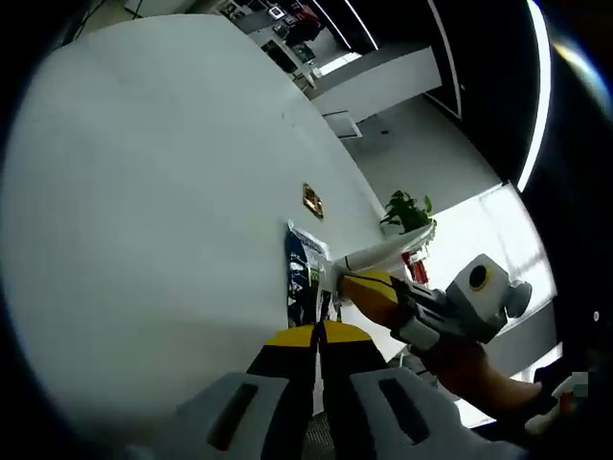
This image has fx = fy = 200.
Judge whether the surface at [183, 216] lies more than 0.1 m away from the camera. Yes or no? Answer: Yes.
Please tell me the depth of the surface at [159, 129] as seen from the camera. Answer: 0.143 m.
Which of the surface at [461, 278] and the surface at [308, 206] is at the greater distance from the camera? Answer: The surface at [308, 206].
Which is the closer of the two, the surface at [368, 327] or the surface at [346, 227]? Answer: The surface at [368, 327].
